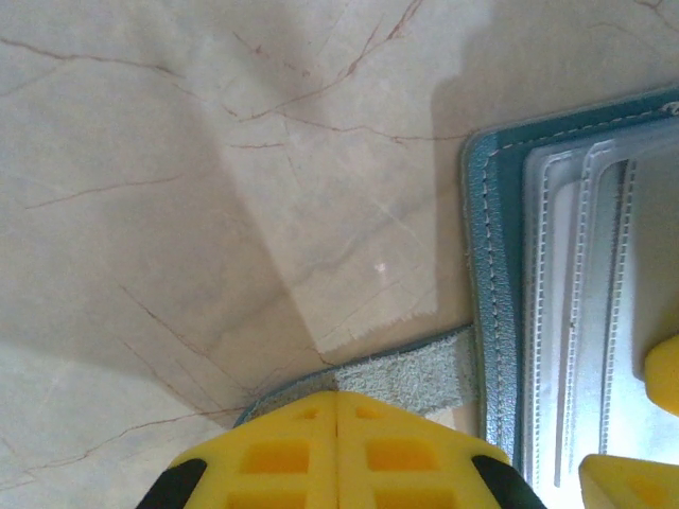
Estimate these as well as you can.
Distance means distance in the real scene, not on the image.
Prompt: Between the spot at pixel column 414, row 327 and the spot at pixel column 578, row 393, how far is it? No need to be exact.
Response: Around 4 cm, point to point.

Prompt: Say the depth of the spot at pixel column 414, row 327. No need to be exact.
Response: That's 9 cm.

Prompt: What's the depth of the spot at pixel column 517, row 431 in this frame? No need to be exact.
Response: Roughly 10 cm.

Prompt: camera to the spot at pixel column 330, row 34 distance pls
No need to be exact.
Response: Roughly 7 cm.

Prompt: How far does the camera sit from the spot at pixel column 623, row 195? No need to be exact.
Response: 8 cm.

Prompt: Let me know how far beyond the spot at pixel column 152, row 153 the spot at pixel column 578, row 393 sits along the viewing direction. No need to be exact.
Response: I'd say 3 cm.

